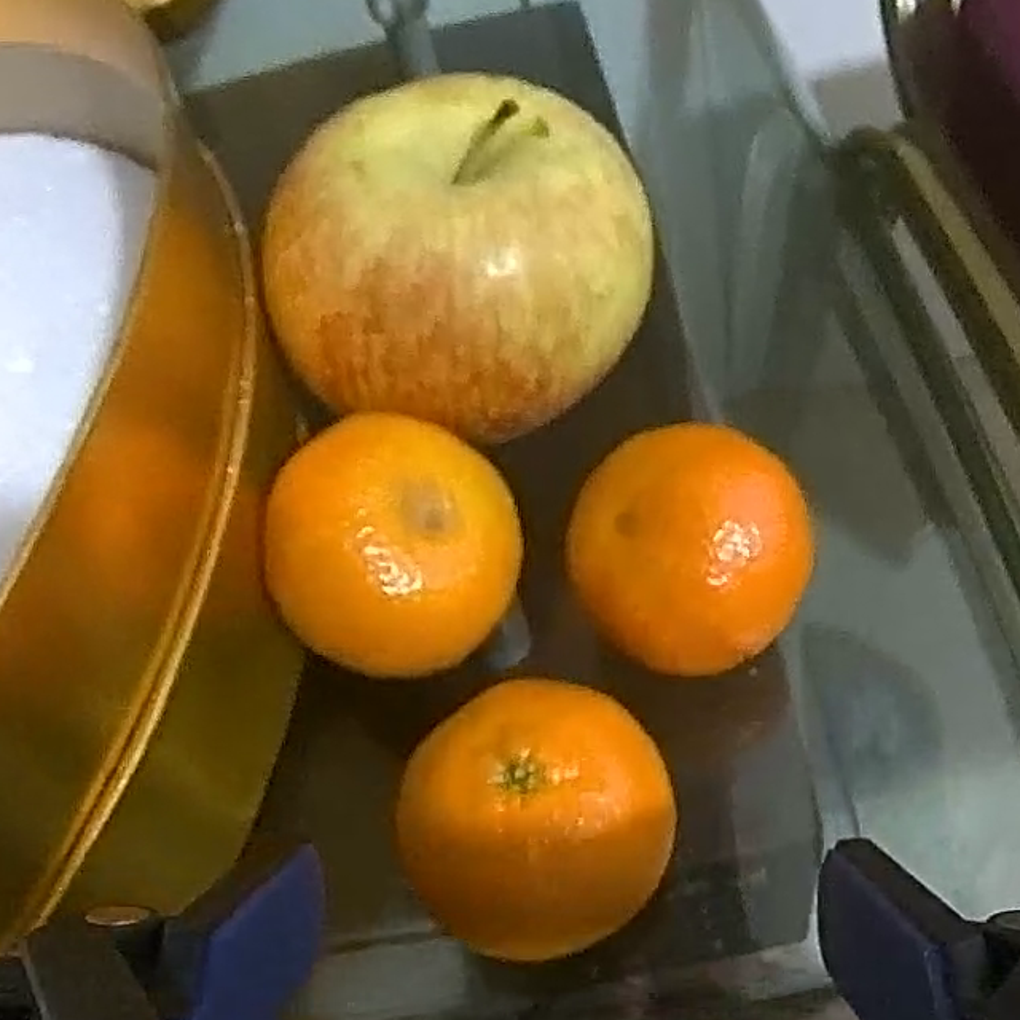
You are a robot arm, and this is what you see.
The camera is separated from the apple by 20.7cm.
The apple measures 7.6cm across.
